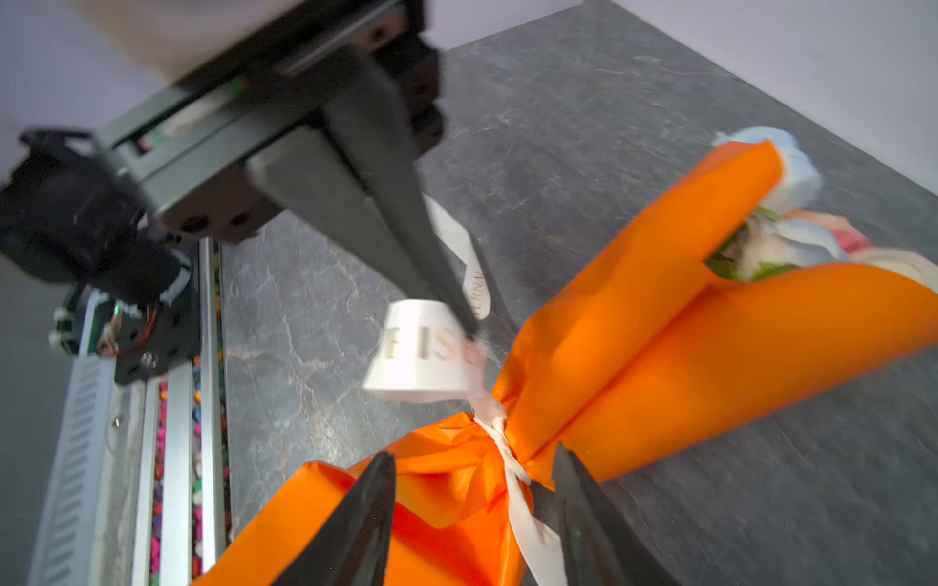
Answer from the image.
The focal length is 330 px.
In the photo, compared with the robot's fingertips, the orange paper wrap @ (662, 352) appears higher.
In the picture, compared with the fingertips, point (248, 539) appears lower.
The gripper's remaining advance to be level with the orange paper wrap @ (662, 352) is 9.4 cm.
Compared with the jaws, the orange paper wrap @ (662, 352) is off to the right.
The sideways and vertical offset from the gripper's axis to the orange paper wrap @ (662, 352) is 11.3 cm right and 3.5 cm down.
